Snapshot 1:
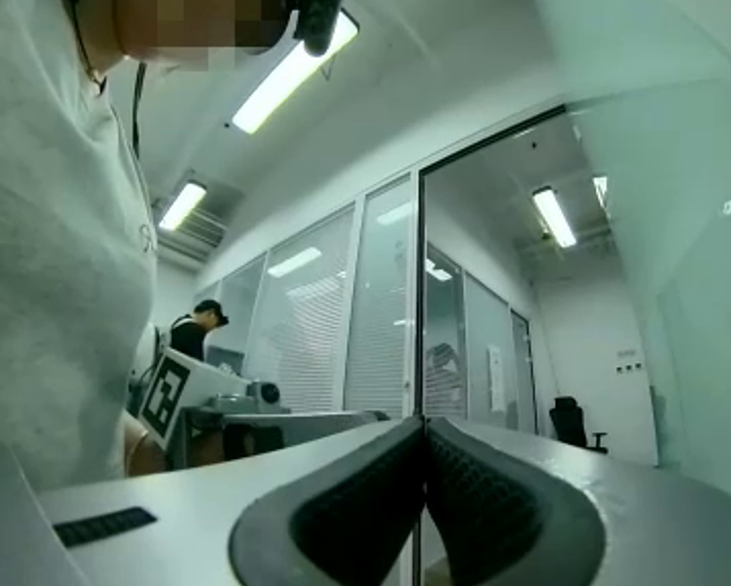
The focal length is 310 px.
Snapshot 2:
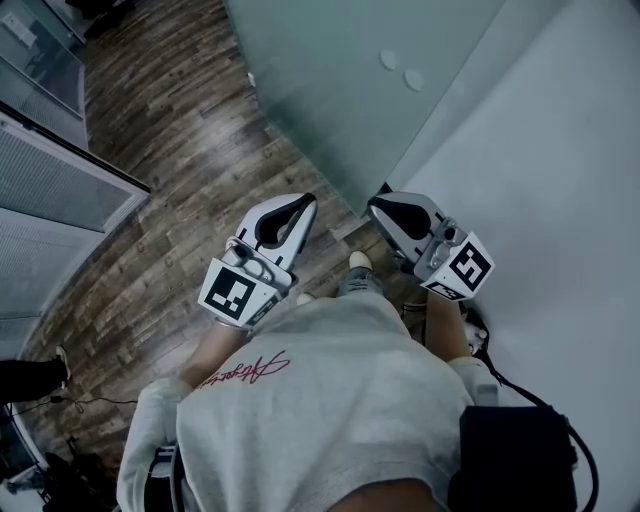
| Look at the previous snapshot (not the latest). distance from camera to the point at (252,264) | 292 centimetres. |
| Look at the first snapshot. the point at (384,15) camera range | 178 centimetres. |
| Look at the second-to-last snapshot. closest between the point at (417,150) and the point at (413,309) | The point at (413,309). |
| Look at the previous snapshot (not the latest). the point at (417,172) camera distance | 157 centimetres. |
